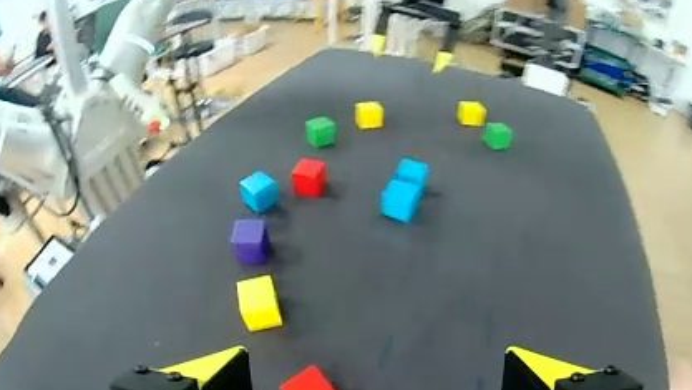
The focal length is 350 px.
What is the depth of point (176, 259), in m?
0.319
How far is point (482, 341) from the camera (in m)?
0.288
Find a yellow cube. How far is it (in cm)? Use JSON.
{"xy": [258, 304], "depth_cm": 26.3}
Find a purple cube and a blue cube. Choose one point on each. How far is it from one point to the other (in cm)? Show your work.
Purple cube: pixel (251, 246), depth: about 31.0 cm
Blue cube: pixel (258, 188), depth: about 36.1 cm
Gap in the image plane: about 6.2 cm
Depth gap = 36.1 - 31.0 = 5.1 cm
Distance = sqrt(gap in the image plane^2 + depth gap^2) = sqrt(6.2^2 + 5.1^2) = 8.0 cm
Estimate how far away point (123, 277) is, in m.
0.294
